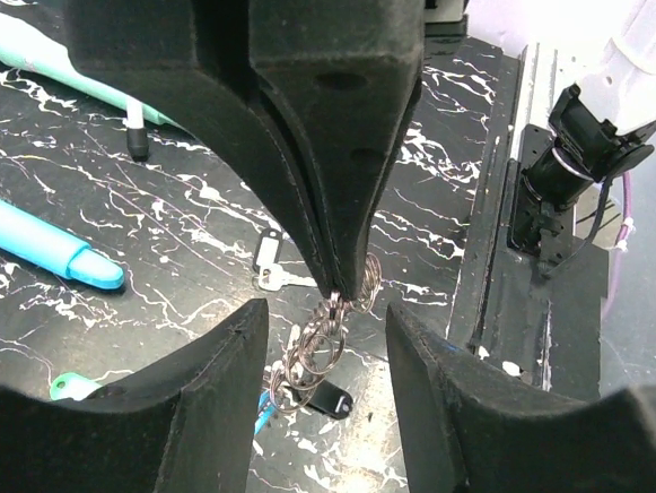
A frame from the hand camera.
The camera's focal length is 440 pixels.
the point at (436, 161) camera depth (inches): 19.9
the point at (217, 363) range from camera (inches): 3.5
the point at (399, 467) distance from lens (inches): 13.1
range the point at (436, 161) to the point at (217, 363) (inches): 18.0
